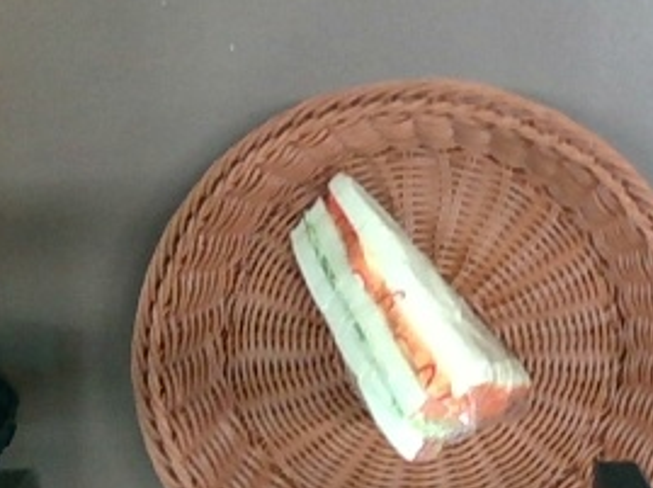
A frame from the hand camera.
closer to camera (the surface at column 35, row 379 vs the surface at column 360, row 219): the surface at column 360, row 219
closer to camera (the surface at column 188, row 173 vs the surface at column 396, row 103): the surface at column 396, row 103
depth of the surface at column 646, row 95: 0.50 meters
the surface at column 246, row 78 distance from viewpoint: 0.52 meters
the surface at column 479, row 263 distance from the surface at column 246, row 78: 0.16 meters
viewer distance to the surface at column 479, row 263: 0.51 meters
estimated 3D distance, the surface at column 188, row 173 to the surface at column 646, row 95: 0.26 meters
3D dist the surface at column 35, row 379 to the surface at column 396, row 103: 0.27 meters
